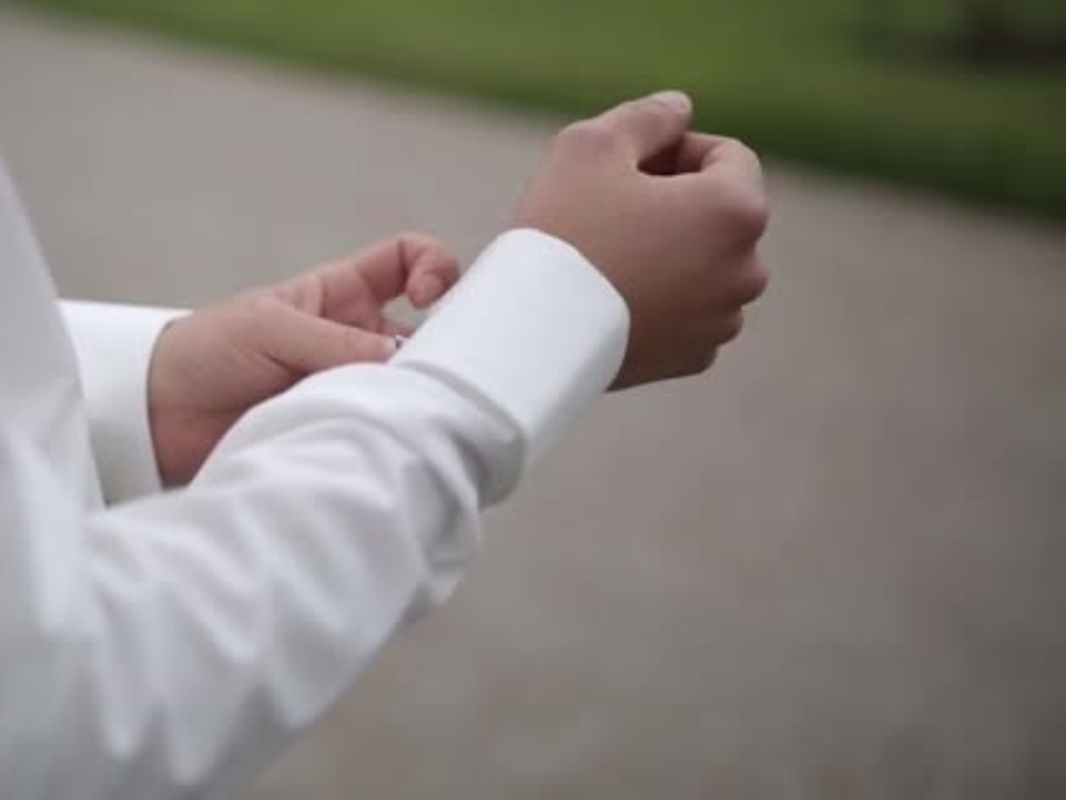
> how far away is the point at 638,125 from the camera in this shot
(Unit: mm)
819 mm
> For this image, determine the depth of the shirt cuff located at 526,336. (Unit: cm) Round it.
76 cm
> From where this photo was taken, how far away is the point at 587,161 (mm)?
809 mm
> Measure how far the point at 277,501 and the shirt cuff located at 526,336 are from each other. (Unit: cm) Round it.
11 cm
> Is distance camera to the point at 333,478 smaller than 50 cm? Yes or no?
No
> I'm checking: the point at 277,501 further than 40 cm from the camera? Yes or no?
Yes
